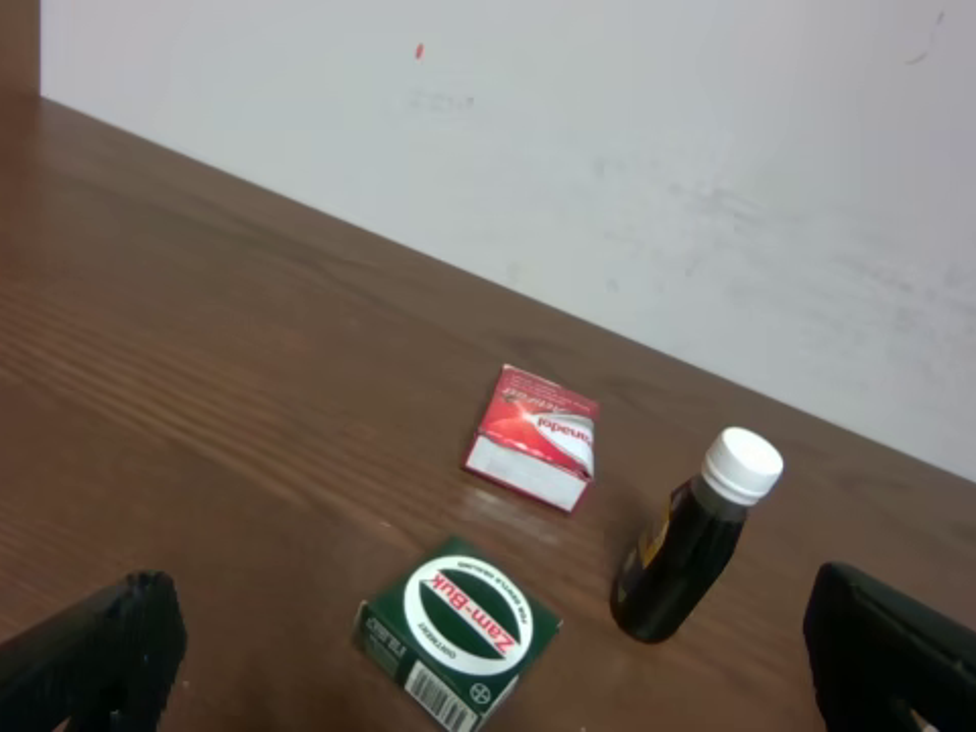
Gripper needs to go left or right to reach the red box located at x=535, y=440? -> Right
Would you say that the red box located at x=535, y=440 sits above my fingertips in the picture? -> Yes
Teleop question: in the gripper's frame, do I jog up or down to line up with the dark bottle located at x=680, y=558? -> Down
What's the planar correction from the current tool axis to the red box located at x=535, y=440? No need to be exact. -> Right by 3 cm, down by 13 cm
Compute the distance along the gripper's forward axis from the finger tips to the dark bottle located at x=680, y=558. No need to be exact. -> 16 cm
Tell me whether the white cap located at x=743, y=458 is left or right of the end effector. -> Right
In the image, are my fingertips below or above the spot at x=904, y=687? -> Above
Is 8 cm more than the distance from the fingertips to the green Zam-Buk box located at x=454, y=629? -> No
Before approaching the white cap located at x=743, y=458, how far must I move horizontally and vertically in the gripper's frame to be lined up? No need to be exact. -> Right by 11 cm, down by 8 cm
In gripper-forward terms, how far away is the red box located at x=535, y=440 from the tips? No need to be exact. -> 25 cm
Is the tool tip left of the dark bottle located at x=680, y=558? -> Yes
